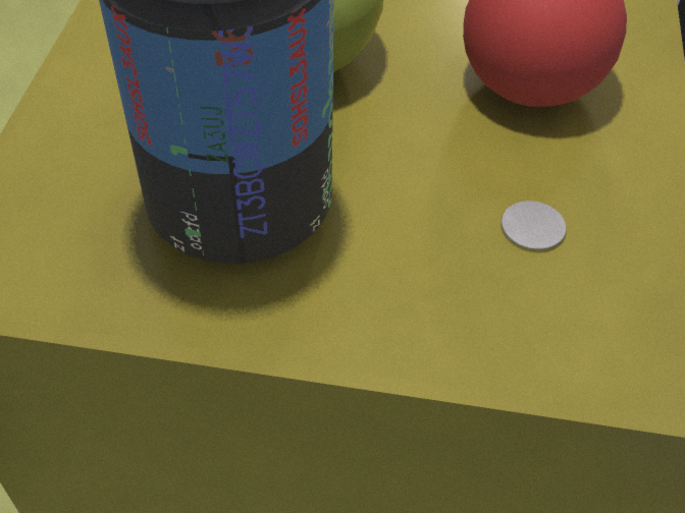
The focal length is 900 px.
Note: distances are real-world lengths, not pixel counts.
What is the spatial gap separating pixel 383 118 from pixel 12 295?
0.159 metres

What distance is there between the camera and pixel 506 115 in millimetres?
368

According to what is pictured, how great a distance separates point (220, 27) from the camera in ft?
0.769

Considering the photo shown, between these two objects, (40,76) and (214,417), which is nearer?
(214,417)

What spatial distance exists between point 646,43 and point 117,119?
0.767ft

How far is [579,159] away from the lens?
35.3 centimetres

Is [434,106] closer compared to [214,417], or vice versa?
[214,417]

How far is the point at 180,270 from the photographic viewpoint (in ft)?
1.029

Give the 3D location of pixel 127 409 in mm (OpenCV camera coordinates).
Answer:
(-77, 55, 320)

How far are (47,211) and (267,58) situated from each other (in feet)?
0.419

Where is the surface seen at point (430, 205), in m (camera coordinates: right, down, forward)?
(0.033, -0.019, 0.335)

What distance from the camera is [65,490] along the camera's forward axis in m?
0.386

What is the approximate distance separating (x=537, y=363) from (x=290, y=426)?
0.087 meters

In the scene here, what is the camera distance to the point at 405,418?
293 mm

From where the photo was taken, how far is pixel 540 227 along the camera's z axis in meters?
0.326

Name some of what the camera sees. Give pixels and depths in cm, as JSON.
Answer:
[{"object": "coin", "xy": [533, 226], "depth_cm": 32.7}]

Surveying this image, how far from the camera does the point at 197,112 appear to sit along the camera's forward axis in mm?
256
